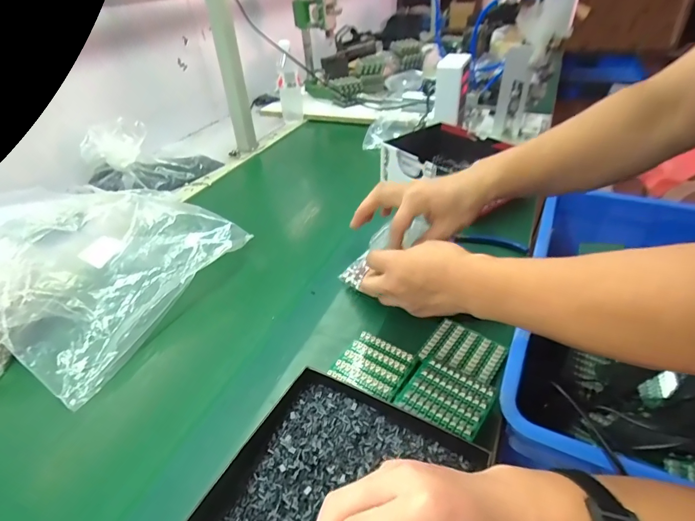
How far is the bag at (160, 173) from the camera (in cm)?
92.7
